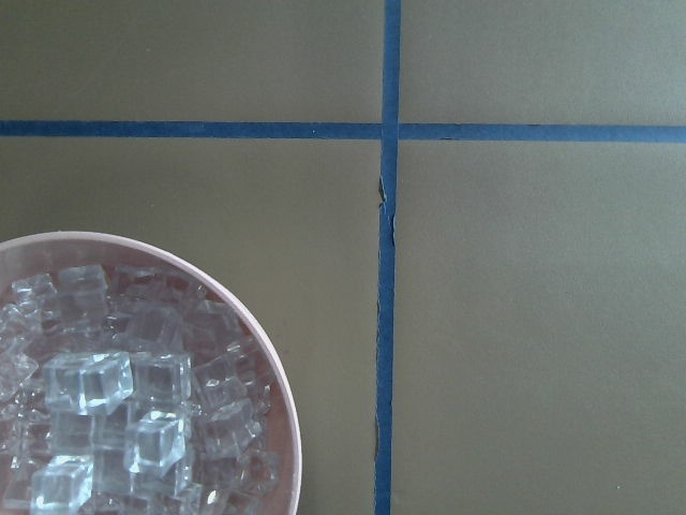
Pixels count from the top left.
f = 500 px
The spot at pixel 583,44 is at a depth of 31 cm.
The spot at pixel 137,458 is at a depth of 25 cm.
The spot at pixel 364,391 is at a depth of 32 cm.
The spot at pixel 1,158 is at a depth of 32 cm.
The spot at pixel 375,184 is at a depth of 31 cm.
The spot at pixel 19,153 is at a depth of 32 cm.
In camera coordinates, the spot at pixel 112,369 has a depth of 26 cm.
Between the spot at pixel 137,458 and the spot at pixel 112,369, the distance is 5 cm.
